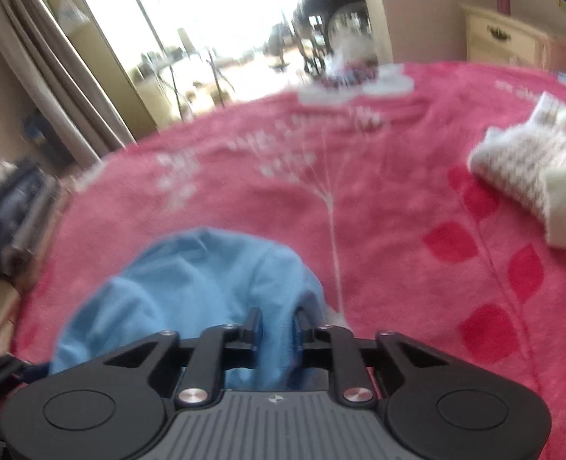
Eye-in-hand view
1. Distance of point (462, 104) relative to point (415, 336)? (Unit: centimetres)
Approx. 33.3cm
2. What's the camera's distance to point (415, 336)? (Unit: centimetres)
Approx. 16.4cm
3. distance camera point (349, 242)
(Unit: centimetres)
Approx. 22.8cm
